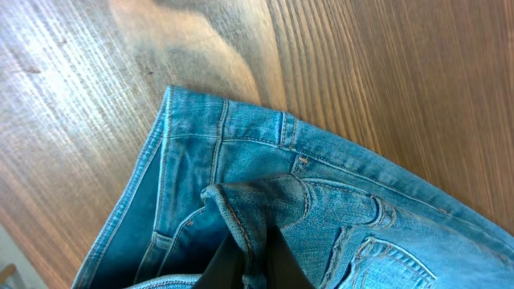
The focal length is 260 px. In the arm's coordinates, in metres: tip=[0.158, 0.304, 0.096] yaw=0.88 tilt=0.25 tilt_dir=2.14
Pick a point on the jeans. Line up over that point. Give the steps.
Jeans: at (243, 171)
Where the gripper would land: (246, 163)
Error right in the picture: about -0.002 m
Error up in the picture: about -0.007 m
Picture right, in the arm's axes = (cos(yaw), sin(yaw)) = (cos(0.88), sin(0.88)) = (0.637, 0.771)
Picture up, in the arm's axes = (-sin(yaw), cos(yaw)) = (-0.771, 0.637)
Move = error right * picture right + error up * picture up = -0.002 * (0.637, 0.771) + (-0.007) * (-0.771, 0.637) = (0.004, -0.006) m
Target = tip + move = (0.158, 0.304) + (0.004, -0.006) = (0.162, 0.298) m
Distance to move = sqrt(0.004^2 + (-0.006)^2) = 0.007 m
Lined up before moving (within 0.02 m)? 0.007 < 0.02, so yes
